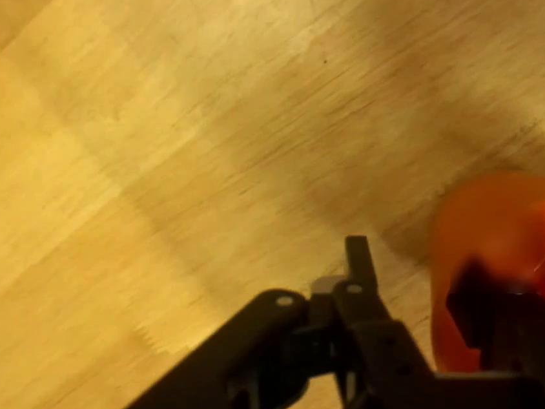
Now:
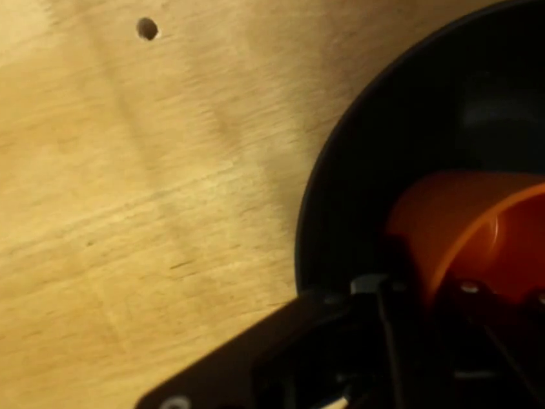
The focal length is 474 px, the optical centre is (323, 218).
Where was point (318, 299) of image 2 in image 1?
on the gripper
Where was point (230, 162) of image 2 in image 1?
out of view
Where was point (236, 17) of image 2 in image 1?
out of view
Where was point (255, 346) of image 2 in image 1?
on the gripper
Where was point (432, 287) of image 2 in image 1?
on the gripper
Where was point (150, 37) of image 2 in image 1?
out of view
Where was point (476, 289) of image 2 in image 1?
on the gripper
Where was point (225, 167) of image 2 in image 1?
out of view
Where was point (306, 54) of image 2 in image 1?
out of view
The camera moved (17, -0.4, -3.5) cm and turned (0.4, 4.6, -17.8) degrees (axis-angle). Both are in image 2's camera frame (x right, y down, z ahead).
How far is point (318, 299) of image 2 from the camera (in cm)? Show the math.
Same point in image 1: it moves with the camera, so can't triangulate
Estimated depth ≈ 11.9 cm
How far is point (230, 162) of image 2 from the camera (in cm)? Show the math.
Same point in image 1: out of view, so can't triangulate
Estimated depth ≈ 22.4 cm
